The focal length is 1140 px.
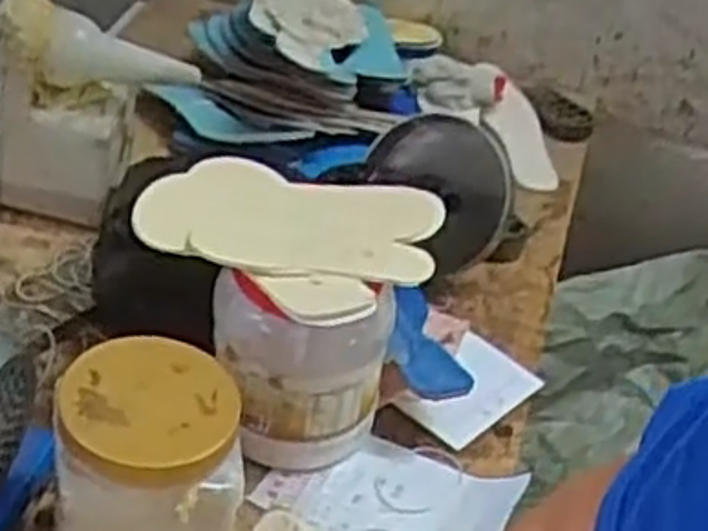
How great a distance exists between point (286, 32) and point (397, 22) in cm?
25.8

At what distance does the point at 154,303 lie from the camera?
101.4 centimetres

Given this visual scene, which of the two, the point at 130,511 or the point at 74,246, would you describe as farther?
the point at 74,246

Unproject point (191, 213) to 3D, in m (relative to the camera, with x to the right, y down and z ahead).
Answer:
(-0.118, -0.038, 0.821)

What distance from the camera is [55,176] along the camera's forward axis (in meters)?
1.074

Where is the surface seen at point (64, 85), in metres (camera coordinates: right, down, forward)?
(-0.260, -0.162, 1.023)

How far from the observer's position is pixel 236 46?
49.63 inches

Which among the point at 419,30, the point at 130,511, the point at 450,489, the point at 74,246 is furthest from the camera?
the point at 419,30

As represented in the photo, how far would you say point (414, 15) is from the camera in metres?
1.382

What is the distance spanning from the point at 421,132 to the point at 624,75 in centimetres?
41.5

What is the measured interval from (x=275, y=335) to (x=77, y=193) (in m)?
0.352

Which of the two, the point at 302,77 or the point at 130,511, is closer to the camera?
the point at 130,511

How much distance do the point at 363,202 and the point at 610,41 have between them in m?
0.656

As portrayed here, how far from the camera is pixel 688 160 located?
145.4 cm

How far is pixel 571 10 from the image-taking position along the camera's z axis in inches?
54.18

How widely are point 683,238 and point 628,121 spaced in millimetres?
169

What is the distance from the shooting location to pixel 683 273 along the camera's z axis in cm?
144.0

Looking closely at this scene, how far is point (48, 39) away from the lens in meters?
0.976

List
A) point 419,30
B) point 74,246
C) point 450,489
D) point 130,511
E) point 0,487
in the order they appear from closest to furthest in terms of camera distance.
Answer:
point 130,511
point 0,487
point 450,489
point 74,246
point 419,30

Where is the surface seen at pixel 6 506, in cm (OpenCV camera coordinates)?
(-24.9, 17.1, 78.6)

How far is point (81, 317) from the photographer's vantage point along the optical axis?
0.991 meters

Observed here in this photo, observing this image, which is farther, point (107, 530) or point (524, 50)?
point (524, 50)

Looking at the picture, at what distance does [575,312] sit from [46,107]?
672 mm
